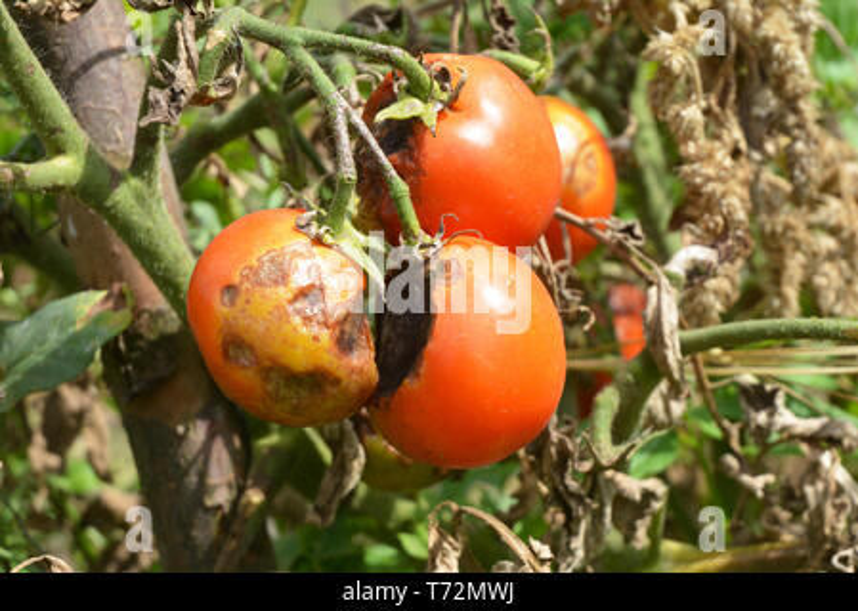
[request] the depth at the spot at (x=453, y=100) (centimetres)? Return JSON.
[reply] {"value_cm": 54.0}
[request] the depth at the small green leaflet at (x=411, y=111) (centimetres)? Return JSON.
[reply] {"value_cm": 52.8}
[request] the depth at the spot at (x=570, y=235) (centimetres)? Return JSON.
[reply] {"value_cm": 64.3}
